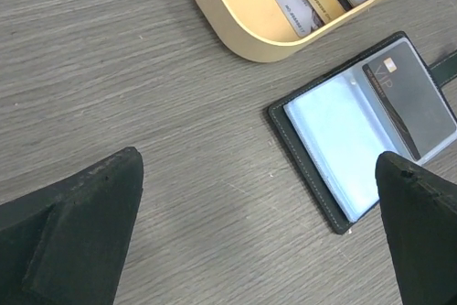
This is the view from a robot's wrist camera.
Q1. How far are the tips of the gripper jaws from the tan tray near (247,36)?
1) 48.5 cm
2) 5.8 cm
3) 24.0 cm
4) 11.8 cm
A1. 4) 11.8 cm

